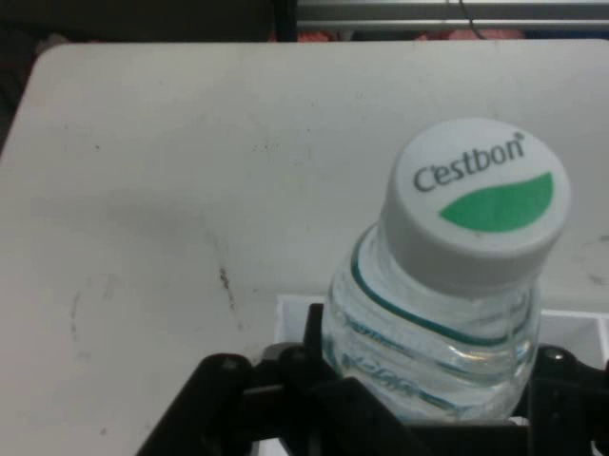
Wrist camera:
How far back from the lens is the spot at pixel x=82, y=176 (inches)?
21 inches
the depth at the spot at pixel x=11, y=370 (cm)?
43 centimetres
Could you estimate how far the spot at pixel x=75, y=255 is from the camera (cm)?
48 centimetres
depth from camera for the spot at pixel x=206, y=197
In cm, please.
51 centimetres
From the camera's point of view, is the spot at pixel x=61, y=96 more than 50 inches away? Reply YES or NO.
NO
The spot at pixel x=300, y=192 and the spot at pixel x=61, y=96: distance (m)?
0.27 metres
